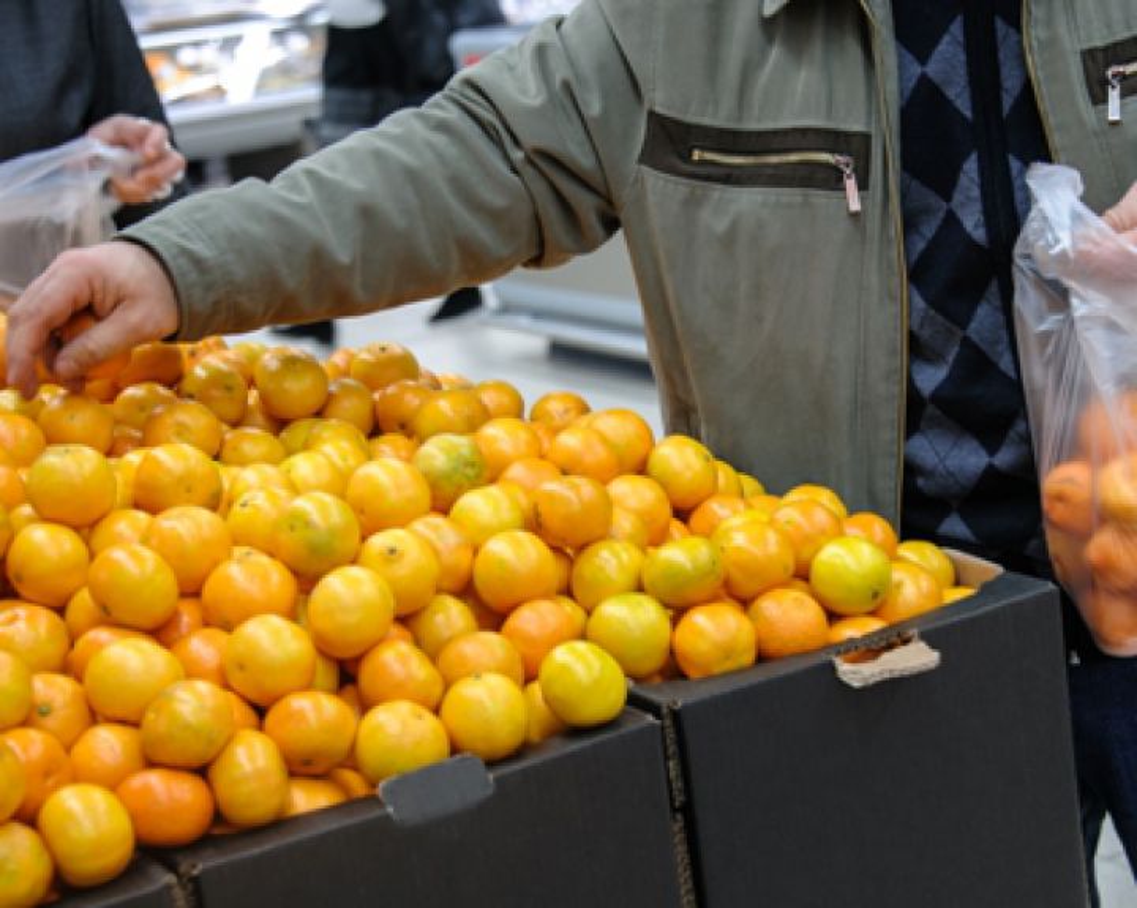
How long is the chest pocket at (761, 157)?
approximately 0.18 m
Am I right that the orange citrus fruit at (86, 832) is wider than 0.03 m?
yes
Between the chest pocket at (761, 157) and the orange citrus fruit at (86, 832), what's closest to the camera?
the orange citrus fruit
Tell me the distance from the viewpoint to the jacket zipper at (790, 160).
approximately 1.85 m
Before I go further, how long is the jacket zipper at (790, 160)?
approximately 0.13 m
